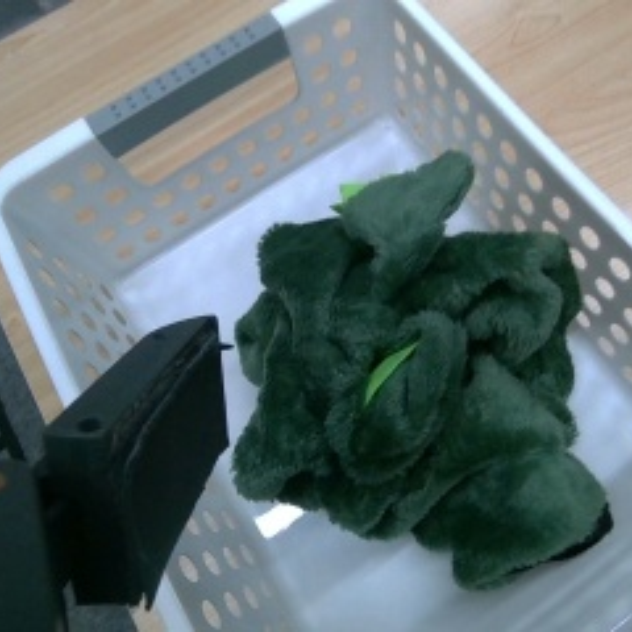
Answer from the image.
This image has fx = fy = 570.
To sit at the horizontal centre of the frame, the grey handle should move right.
To reach the crumpled dark green plush cloth @ [414, 377], the grey handle would have to move horizontally in the image, toward the right.
The white perforated basket @ [53, 169], as compared with the crumpled dark green plush cloth @ [414, 377], is found further to the left in the image.
The vertical direction in the picture that takes the crumpled dark green plush cloth @ [414, 377] to the white perforated basket @ [53, 169] is up.
